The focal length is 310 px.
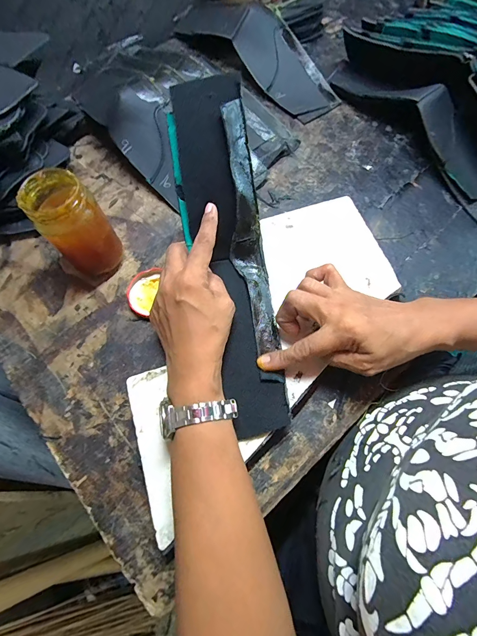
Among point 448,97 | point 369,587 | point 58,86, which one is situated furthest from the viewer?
point 58,86

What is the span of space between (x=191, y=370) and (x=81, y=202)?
0.604ft

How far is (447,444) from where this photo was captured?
190 millimetres

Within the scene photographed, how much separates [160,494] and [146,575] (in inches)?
2.65

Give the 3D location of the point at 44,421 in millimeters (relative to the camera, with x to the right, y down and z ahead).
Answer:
(-192, 102, 307)

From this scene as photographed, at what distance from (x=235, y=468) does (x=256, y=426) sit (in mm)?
48

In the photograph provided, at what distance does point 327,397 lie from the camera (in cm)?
30.9

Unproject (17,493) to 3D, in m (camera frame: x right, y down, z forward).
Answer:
(-0.343, 0.272, 0.481)

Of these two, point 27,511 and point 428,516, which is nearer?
point 428,516

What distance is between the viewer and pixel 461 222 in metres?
0.38

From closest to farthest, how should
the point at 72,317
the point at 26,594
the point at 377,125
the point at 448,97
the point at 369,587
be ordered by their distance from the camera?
the point at 369,587 < the point at 72,317 < the point at 448,97 < the point at 377,125 < the point at 26,594

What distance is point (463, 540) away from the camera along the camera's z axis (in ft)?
0.49

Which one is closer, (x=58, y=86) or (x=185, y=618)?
(x=185, y=618)

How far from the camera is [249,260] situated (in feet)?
1.08

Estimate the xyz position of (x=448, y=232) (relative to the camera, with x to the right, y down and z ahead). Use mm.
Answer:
(255, -104, 376)

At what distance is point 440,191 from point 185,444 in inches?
16.92

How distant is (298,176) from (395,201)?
128 mm

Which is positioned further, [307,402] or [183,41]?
[183,41]

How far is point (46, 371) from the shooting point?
32.6 cm

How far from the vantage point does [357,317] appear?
259 mm

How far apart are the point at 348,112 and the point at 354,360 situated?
39.9cm

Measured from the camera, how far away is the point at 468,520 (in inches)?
6.13

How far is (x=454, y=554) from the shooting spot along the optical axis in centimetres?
15.0
